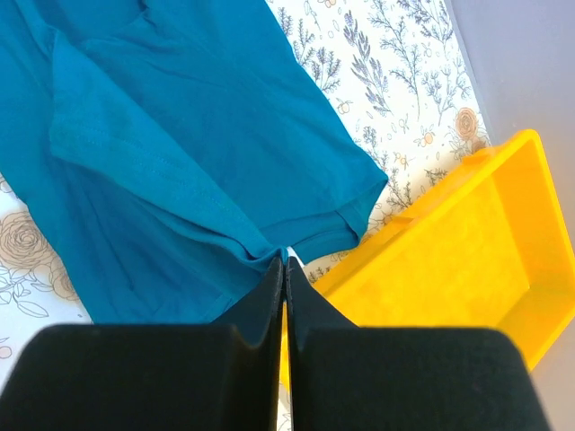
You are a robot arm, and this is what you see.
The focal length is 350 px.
- depth reading for the spot at column 294, row 89: 309 millimeters
- depth reading for the spot at column 305, row 92: 313 millimeters
- depth reading for the spot at column 466, row 124: 421 millimeters
- depth reading for the spot at column 100, row 127: 189 millimeters
- depth reading for the spot at column 97, row 34: 246 millimeters
